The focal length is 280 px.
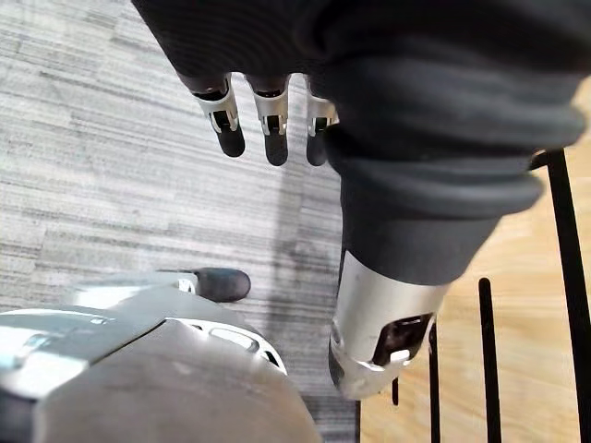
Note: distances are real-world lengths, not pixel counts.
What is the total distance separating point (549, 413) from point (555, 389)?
0.03m

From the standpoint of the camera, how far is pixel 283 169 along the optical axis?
66.9cm

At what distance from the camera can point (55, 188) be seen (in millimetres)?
524

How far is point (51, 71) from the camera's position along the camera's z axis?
1.802ft

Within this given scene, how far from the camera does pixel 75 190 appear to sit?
533 millimetres

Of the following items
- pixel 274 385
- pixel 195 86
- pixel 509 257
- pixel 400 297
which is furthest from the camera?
pixel 509 257

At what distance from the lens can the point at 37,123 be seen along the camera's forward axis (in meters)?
0.53

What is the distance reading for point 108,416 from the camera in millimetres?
104

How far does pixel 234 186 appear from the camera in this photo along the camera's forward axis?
2.055ft

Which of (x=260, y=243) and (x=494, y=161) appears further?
(x=260, y=243)

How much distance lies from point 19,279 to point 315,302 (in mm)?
557

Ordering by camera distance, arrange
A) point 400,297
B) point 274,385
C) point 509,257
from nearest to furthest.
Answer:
1. point 400,297
2. point 274,385
3. point 509,257

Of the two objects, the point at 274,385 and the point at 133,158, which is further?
the point at 133,158

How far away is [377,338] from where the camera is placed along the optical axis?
90mm

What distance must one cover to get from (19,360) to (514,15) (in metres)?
0.18

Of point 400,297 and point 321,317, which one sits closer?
point 400,297

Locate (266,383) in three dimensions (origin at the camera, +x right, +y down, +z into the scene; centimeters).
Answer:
(-2.1, 8.6, 15.7)

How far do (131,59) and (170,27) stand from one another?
0.70 m

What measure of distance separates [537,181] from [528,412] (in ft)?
1.30

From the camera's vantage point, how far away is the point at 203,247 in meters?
0.58

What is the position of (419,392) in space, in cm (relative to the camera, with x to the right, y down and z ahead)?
(20.0, 27.9, 48.3)

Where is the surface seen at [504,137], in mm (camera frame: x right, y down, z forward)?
(37, -17, 51)

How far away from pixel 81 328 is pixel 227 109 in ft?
0.45
